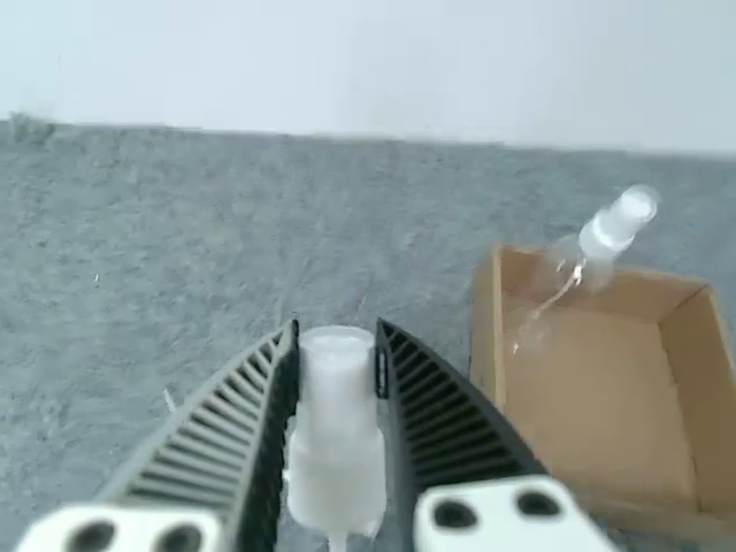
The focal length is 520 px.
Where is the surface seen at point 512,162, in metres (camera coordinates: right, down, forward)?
(0.160, -0.127, 0.568)

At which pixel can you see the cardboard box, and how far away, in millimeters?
(597, 391), 406 millimeters

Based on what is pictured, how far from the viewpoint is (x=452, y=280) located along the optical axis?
1.501ft

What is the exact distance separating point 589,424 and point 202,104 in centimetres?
46.4

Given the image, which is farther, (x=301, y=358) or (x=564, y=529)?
(x=301, y=358)

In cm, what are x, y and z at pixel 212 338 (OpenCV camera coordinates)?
(-11.7, 4.5, 39.2)

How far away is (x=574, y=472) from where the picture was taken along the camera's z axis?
0.364 m

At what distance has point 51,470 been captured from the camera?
327mm

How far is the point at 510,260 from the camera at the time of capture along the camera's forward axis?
1.350 feet

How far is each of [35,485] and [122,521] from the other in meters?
0.318

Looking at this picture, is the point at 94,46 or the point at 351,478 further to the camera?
the point at 94,46

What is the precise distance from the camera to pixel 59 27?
46.4 cm

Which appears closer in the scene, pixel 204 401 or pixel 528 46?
pixel 204 401

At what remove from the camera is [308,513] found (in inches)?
5.50

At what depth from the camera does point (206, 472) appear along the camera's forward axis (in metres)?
0.086

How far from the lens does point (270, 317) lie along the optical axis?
40.9cm

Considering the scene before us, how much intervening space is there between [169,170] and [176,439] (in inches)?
17.78

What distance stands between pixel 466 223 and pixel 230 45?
0.280m
